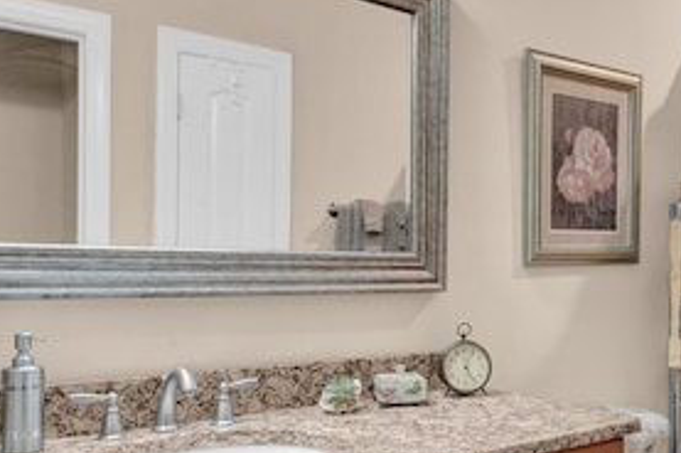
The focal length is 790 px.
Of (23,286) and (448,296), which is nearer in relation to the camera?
(23,286)

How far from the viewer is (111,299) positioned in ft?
5.00

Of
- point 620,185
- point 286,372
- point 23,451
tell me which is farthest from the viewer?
point 620,185

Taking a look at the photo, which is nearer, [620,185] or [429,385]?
[429,385]

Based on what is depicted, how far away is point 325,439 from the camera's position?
4.73ft

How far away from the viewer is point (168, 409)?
4.94 ft

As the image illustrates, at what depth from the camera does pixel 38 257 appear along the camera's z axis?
4.81ft

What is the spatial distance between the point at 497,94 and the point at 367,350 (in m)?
0.76

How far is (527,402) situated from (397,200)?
1.84 ft

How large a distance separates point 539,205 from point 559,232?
0.37 ft

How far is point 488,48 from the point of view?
6.73 feet

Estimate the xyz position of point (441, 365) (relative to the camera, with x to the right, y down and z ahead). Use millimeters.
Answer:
(251, 341, 1904)

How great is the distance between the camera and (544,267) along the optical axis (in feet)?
7.03

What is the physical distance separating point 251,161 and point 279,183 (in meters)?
0.08

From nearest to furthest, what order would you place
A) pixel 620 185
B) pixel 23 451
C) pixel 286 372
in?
pixel 23 451 → pixel 286 372 → pixel 620 185

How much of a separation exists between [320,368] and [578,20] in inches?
49.9

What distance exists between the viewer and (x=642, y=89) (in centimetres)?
241

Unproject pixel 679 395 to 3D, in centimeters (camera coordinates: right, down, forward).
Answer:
(107, 53, 234)

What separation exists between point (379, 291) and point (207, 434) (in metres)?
0.53

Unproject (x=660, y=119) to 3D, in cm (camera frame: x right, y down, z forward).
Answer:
(104, -35, 246)

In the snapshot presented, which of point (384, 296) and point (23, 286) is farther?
point (384, 296)

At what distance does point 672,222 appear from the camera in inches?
95.0

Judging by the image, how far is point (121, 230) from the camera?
155cm
